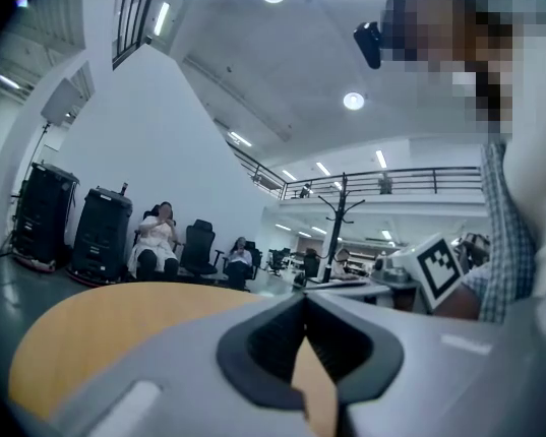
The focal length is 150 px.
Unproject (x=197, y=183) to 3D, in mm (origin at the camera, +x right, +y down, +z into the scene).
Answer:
(-1188, -545, 2314)

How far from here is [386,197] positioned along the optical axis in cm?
250.1

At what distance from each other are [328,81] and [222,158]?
11.040ft

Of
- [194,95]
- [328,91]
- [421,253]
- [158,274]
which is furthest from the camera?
[328,91]

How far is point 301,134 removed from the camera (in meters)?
4.99

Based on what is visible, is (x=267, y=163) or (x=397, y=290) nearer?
(x=397, y=290)

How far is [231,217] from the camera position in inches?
106.65

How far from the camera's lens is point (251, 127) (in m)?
5.33

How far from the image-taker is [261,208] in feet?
10.28

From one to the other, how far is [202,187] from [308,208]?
8.695 feet

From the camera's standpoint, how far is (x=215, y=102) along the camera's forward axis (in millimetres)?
4619

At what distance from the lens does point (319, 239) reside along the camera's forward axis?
5.54 m

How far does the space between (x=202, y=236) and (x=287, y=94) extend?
4415 mm

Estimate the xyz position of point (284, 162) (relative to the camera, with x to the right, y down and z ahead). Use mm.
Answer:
(386, -2112, 5532)

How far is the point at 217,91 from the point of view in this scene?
4.23 meters

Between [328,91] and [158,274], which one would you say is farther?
[328,91]

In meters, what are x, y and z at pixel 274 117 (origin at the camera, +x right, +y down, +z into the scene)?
(-0.046, -3.449, 4.712)

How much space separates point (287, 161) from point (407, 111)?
4092 millimetres

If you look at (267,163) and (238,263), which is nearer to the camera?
(238,263)

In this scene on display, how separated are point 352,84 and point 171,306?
4.93 m

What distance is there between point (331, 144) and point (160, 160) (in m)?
4.30

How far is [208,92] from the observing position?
4.30 m

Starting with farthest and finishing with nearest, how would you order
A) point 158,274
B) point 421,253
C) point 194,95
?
point 194,95 > point 158,274 > point 421,253
